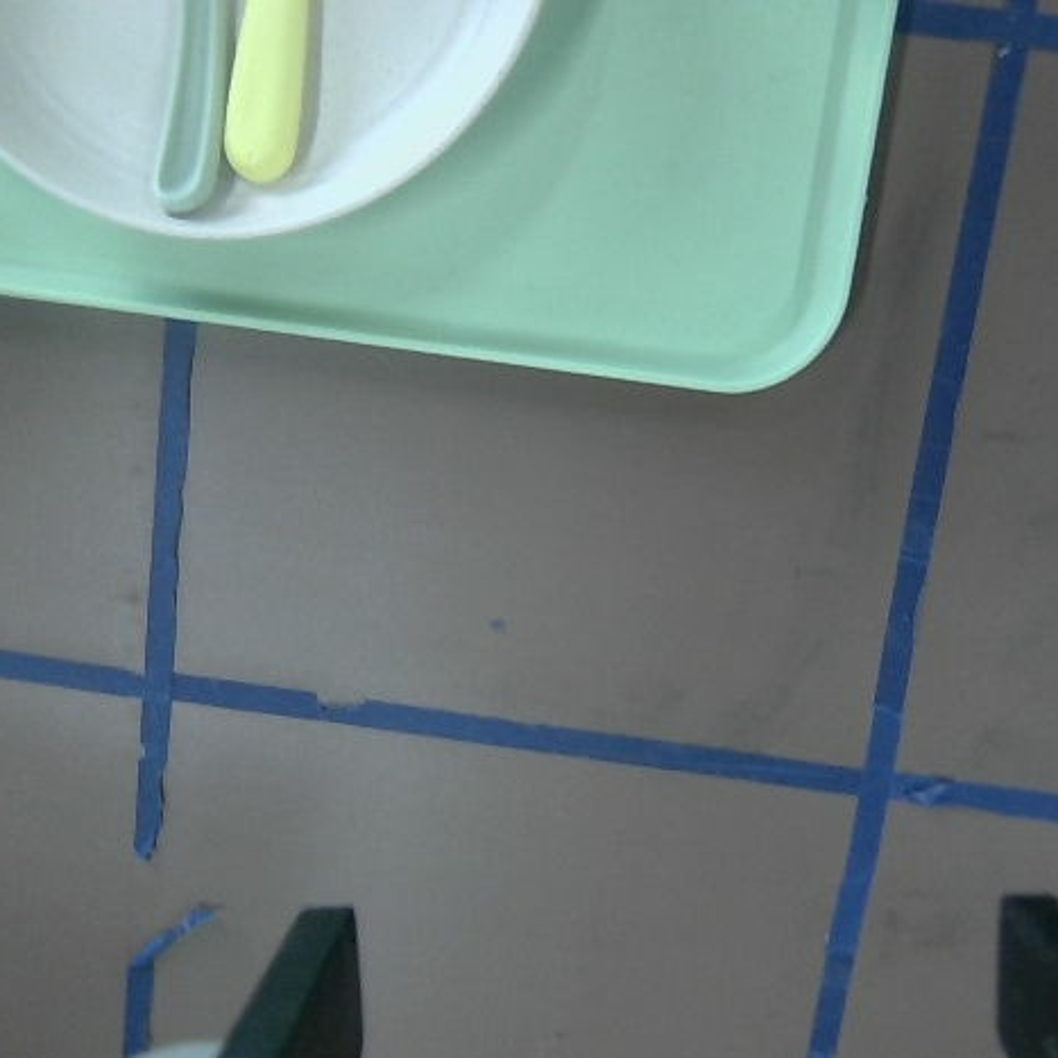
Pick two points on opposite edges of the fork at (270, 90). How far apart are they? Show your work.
Actual size ~ 2.2 cm
Opposite edges: (231, 85), (307, 96)
Apparent size = sqrt((307 - 231)**2 + (96 - 85)**2) = 77 px
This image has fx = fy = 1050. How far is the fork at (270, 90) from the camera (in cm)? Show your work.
Depth = focal length * actual size / apparent size = 1050 * 2.2 / 77 = 30.0 cm
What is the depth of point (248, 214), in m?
0.310
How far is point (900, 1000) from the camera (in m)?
0.366
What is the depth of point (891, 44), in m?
0.311
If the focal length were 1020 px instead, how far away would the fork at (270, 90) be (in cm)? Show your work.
Depth = focal length * actual size / apparent size = 1020 * 2.2 / 77 = 29.1 cm
